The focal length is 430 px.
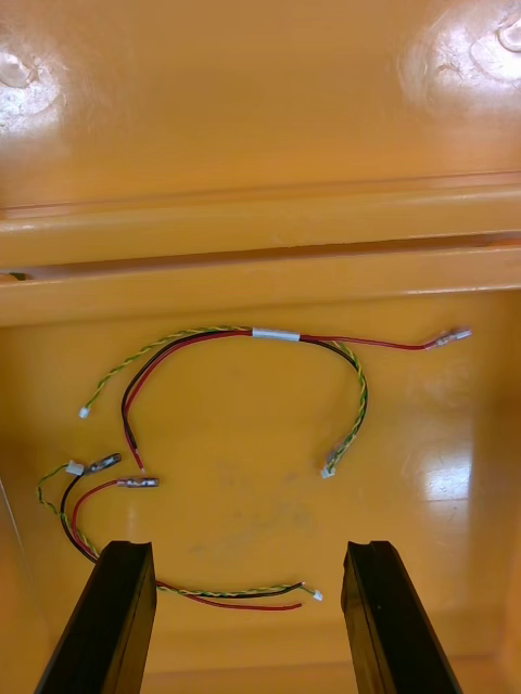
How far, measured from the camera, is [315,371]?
22.1 cm

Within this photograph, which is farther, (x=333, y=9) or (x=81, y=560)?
(x=81, y=560)

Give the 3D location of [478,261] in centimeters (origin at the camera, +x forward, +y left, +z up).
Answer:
(14.0, -7.5, 2.8)

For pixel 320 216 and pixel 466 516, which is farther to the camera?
pixel 466 516

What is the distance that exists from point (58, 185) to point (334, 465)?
19.6cm

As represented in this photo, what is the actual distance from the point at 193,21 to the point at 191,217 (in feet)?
0.32

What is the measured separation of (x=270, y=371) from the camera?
0.722ft

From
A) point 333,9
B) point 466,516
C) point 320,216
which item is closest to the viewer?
point 320,216

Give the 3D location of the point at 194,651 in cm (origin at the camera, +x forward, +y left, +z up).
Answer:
(28.5, 3.8, -20.5)

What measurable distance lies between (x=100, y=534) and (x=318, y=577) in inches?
5.34

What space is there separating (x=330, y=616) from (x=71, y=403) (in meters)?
0.21

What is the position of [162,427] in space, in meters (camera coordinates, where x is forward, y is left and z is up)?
(0.229, 0.047, -0.043)

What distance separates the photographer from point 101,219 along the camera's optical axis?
5.32 inches

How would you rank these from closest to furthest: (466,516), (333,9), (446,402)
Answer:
(333,9) → (446,402) → (466,516)

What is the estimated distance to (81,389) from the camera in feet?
0.72

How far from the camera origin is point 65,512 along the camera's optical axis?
0.799 feet

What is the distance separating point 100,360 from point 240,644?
216mm

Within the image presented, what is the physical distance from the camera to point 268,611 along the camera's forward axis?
27.3 cm

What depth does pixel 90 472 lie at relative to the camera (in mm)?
233

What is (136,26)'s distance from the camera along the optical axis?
0.17 metres

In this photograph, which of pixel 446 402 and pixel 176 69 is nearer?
pixel 176 69

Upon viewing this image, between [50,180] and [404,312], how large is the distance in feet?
0.58

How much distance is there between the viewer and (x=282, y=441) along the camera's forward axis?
0.766 ft
